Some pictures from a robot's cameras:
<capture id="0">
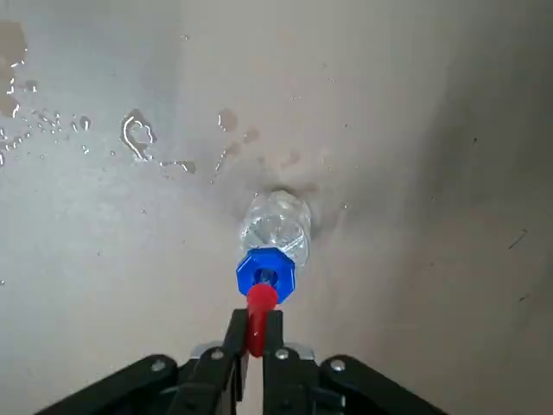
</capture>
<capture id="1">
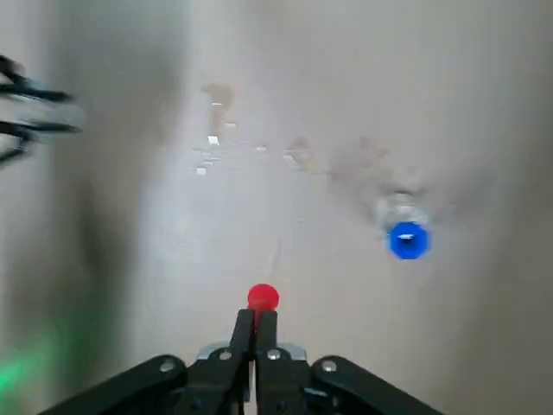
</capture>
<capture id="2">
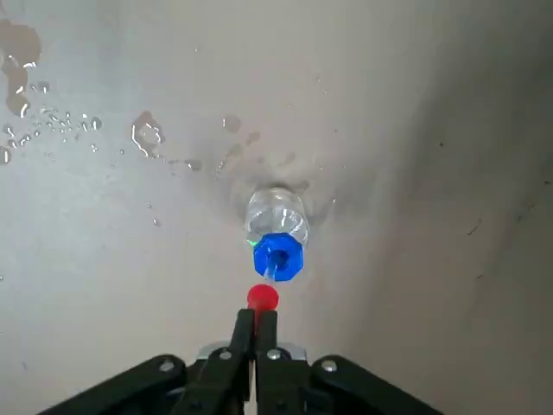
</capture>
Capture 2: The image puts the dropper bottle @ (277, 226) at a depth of 270 millimetres.
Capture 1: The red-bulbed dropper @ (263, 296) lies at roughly 171 millimetres from the camera.
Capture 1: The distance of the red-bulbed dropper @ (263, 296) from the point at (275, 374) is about 74 millimetres.
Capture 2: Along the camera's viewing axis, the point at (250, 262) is 356 millimetres out.
